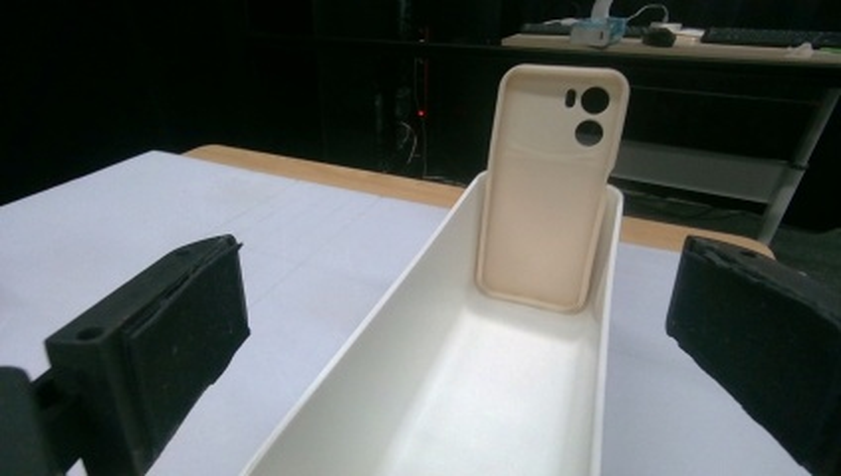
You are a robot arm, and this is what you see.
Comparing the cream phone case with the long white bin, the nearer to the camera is the long white bin.
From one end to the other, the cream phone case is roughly 172 millimetres.
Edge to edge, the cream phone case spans 83 millimetres.
